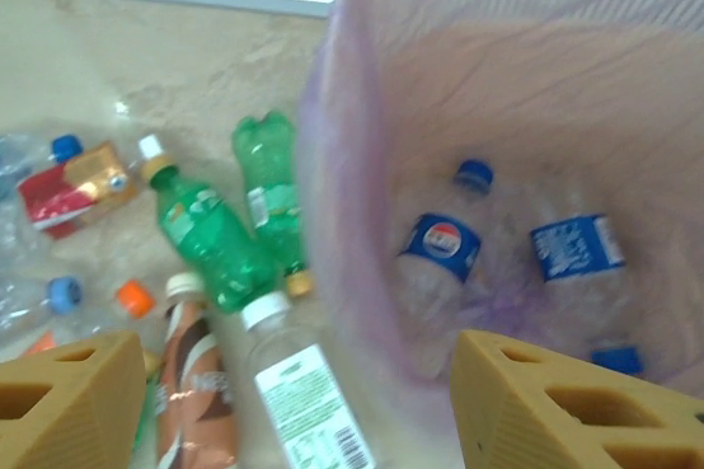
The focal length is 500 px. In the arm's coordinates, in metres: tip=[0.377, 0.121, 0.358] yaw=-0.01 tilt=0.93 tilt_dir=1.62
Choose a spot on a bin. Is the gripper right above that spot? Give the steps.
Bin: at (501, 37)
Spot straight below the gripper: (336, 404)
Gap right in the picture: about 0.110 m
Gap up in the picture: about 0.197 m
Picture right, in the arm's axes = (cos(yaw), sin(yaw)) = (cos(-0.01), sin(-0.01)) = (1.000, -0.010)
Picture up, in the arm's axes = (-sin(yaw), cos(yaw)) = (0.010, 1.000)
Move = gap right * picture right + gap up * picture up = 0.110 * (1.000, -0.010) + 0.197 * (0.010, 1.000) = (0.112, 0.196) m
Goal = tip + move = (0.377, 0.121) + (0.112, 0.196) = (0.489, 0.317) m
Length of the move = sqrt(0.112^2 + 0.196^2) = 0.226 m
Lined up (within 0.02 m)? 0.226 >= 0.02, so no
